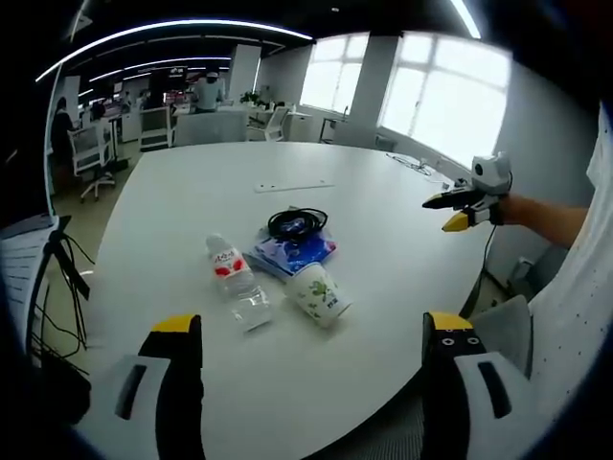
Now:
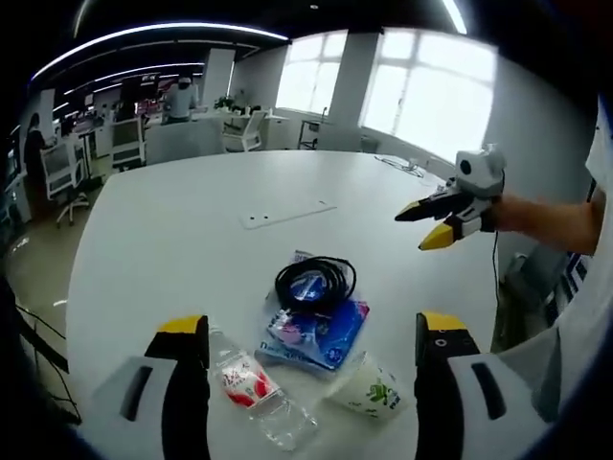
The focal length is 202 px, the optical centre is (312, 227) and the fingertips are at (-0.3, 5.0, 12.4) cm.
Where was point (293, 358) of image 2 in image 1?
[268, 264]
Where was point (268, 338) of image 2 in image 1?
[255, 251]
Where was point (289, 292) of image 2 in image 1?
[278, 228]
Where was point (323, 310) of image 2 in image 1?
[297, 238]
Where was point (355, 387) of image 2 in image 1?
[302, 281]
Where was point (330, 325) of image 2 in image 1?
[301, 250]
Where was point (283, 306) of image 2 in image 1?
[271, 235]
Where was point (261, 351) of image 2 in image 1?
[247, 253]
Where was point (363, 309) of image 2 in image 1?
[330, 246]
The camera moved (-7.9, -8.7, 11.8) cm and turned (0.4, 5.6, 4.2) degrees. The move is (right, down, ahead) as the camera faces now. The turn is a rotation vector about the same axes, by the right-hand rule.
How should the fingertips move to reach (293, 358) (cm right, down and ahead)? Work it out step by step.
In image 1: (268, 264)
Lens distortion: too large to triangulate
Estimated depth ≈ 20.5 cm
Right of the camera ≈ -2.2 cm
Down from the camera ≈ 15.7 cm
Offset = (right, down, depth) - fingertips = (-2.2, 15.7, 20.5) - (-0.3, 5.0, 12.4) = (-1.9, 10.7, 8.1) cm
Between the fingers? no
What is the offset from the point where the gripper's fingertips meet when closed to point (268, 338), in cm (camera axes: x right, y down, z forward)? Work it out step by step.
In image 1: (255, 251)
Lens distortion: too large to triangulate
Estimated depth ≈ 23.0 cm
Right of the camera ≈ -5.6 cm
Down from the camera ≈ 14.4 cm
Offset = (right, down, depth) - fingertips = (-5.6, 14.4, 23.0) - (-0.3, 5.0, 12.4) = (-5.3, 9.4, 10.6) cm
Between the fingers? no
